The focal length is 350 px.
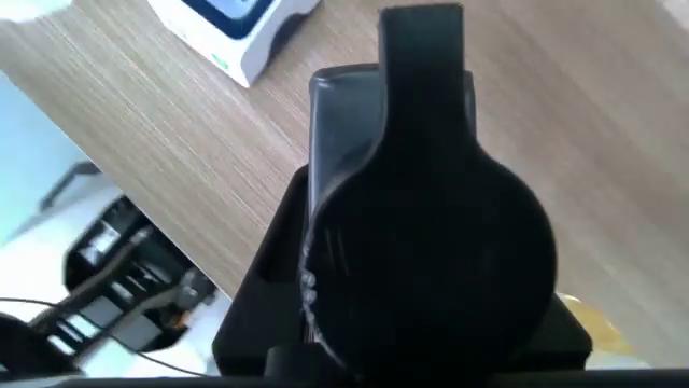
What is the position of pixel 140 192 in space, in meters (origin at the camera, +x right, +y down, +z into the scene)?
(-0.180, -0.002, 0.310)

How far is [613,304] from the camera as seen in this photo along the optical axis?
1.033ft

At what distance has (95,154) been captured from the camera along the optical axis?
310 millimetres

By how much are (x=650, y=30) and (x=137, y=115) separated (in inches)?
18.88

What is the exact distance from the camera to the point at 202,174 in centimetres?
31.2

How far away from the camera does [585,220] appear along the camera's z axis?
0.318 meters

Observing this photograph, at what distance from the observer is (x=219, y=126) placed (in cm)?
31.4

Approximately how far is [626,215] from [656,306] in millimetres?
86

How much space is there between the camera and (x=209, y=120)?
0.314 m

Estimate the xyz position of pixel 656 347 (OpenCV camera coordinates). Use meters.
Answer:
(0.280, 0.138, 0.314)

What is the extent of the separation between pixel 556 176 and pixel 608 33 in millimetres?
145

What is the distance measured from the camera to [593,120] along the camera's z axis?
322mm

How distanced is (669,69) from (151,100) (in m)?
0.477

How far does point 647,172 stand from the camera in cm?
32.1

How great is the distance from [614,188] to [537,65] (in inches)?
5.22

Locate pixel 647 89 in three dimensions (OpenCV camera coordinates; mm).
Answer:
(282, -97, 325)

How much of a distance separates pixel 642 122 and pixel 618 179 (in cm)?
5.8

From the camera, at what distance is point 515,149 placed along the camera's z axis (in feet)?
1.048
